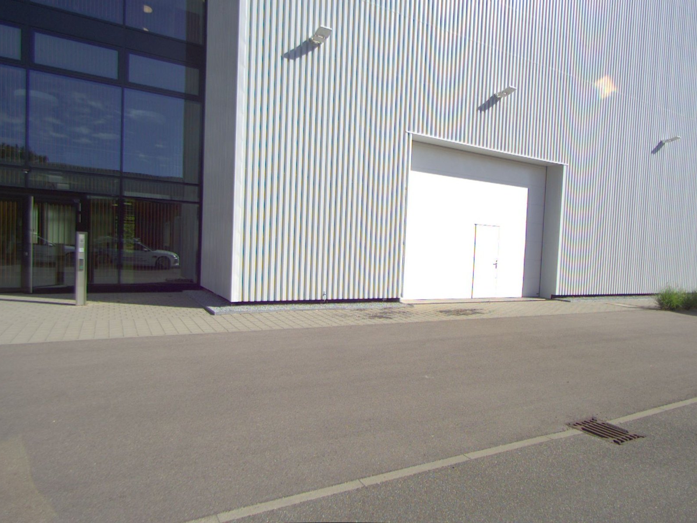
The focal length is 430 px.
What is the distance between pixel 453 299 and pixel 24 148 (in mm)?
11885

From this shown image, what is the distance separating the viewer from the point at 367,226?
10.9m

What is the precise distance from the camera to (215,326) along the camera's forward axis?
725cm

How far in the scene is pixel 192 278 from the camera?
13362 mm

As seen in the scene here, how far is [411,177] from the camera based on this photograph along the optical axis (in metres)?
12.4

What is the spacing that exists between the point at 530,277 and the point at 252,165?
10.6 meters

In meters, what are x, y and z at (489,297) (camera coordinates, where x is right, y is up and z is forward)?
(4.38, -1.07, 13.40)

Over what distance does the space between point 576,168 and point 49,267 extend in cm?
1633

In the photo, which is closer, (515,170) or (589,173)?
(515,170)

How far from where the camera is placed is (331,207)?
10.4m

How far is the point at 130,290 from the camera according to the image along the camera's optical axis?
1136 centimetres

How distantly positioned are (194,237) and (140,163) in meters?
2.43

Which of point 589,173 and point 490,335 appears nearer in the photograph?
point 490,335

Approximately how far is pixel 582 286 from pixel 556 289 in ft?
4.86

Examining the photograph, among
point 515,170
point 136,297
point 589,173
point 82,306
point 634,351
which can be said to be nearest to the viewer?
point 634,351

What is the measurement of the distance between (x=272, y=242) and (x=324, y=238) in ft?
4.39

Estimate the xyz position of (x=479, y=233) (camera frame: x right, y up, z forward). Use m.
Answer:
(4.19, 0.86, 13.83)

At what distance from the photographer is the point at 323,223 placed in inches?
407

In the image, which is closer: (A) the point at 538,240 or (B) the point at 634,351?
(B) the point at 634,351

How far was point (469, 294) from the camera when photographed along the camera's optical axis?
1365cm

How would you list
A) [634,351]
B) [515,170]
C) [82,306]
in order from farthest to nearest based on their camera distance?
[515,170] → [82,306] → [634,351]

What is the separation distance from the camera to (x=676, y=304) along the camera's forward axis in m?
13.8

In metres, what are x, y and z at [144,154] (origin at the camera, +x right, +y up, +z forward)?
(-5.63, 2.83, 11.75)
